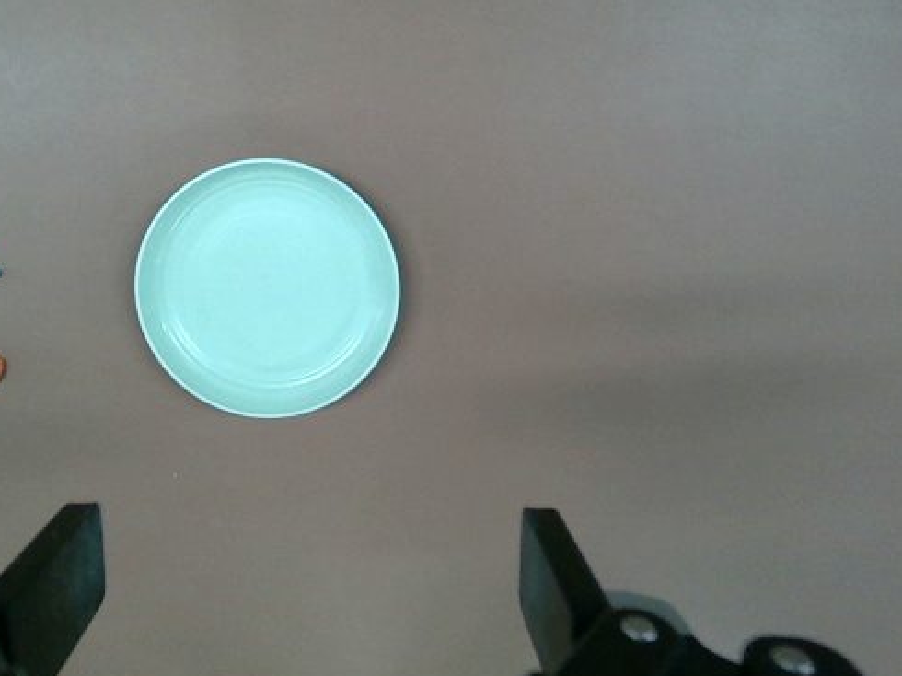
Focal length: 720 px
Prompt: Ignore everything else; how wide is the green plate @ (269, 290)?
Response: 19.8 centimetres wide.

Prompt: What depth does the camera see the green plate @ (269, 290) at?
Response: 55.7 centimetres, roughly.

